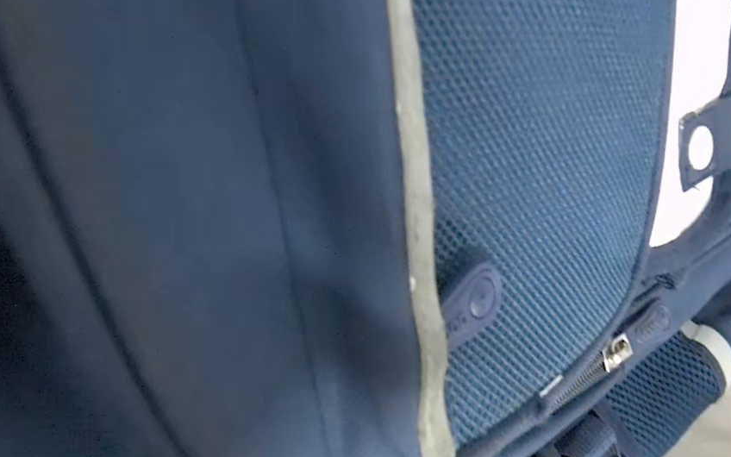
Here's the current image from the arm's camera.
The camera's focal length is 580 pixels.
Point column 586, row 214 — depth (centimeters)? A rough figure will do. 14
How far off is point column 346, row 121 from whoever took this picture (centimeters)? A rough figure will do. 9
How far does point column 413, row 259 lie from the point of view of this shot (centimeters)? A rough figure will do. 10
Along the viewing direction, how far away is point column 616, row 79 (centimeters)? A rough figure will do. 14
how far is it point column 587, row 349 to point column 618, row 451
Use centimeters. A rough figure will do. 7
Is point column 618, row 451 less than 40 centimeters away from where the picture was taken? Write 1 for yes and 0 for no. 1
